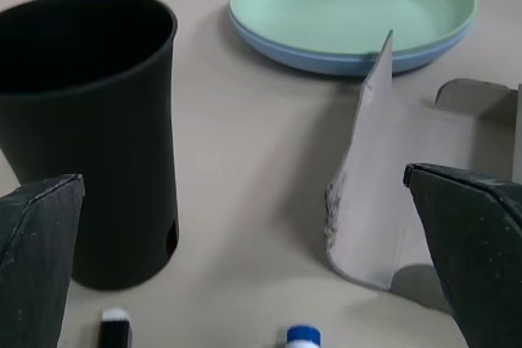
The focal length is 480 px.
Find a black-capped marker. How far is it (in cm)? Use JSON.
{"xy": [112, 343], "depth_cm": 18.0}
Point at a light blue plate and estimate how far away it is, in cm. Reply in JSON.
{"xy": [295, 55], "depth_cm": 32.7}
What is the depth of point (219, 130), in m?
0.29
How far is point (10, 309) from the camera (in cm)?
6.5
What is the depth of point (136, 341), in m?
0.19
